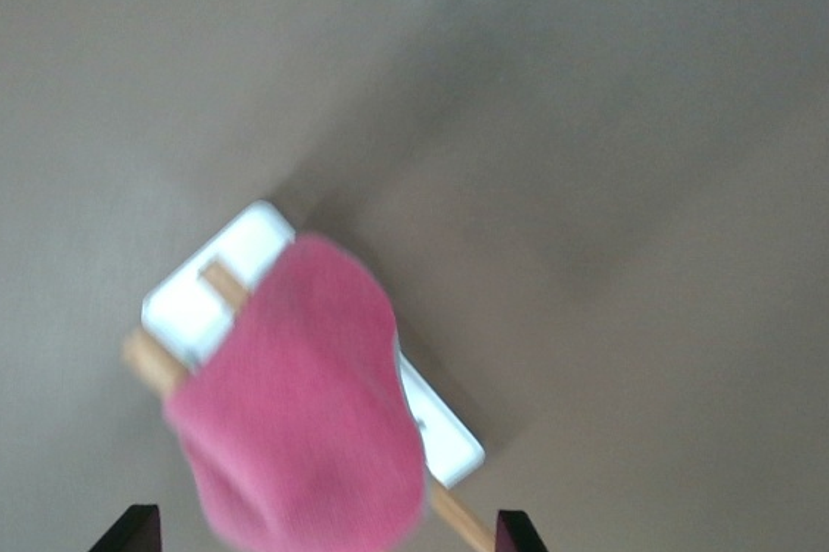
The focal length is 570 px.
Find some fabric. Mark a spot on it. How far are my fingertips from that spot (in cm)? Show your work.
Where the fingertips would meet: pixel (328, 543), depth ≈ 16.4 cm
Fabric: pixel (296, 427), depth ≈ 24.5 cm
Forward = object depth − fingertip depth = 24.5 − 16.4 = 8.1 cm
Right of the fingertips ≈ -1.9 cm
Down from the fingertips ≈ -1.9 cm
Distance = √(forward² + right² + down²) = √(8.1² + (-1.9)² + (-1.9)²) = 8.5 cm
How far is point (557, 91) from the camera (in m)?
0.343
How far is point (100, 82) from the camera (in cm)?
31.1
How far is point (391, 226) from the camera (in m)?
0.357
